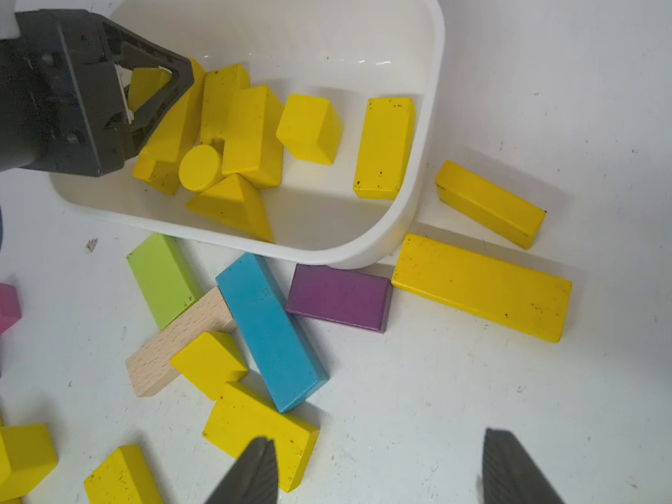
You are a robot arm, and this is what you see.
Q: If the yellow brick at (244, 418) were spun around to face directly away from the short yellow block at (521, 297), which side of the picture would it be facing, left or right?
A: left
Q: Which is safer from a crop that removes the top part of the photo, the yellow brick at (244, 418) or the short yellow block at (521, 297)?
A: the yellow brick
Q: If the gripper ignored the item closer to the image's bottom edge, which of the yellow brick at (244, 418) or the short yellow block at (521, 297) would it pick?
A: the short yellow block
